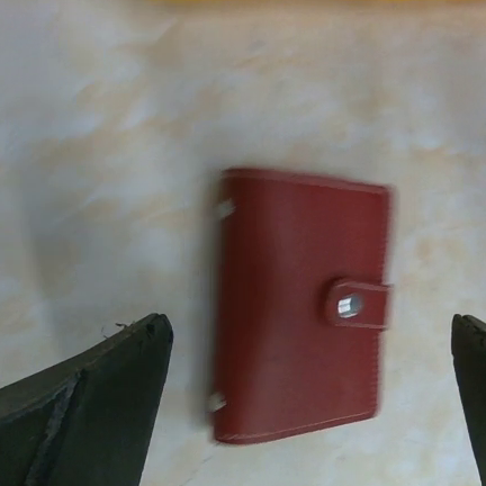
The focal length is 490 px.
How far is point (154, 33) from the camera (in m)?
0.17
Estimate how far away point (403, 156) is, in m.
0.24
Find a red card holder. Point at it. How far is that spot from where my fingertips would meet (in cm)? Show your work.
Where the fingertips would meet: at (309, 327), depth ≈ 14.9 cm
Red card holder: at (303, 289), depth ≈ 19.0 cm
Forward = object depth - fingertip depth = 19.0 - 14.9 = 4.1 cm
Right of the fingertips ≈ -0.2 cm
Down from the fingertips ≈ -0.9 cm
Distance = √(forward² + right² + down²) = √(4.1² + (-0.2)² + (-0.9)²) = 4.2 cm
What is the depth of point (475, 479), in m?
0.29
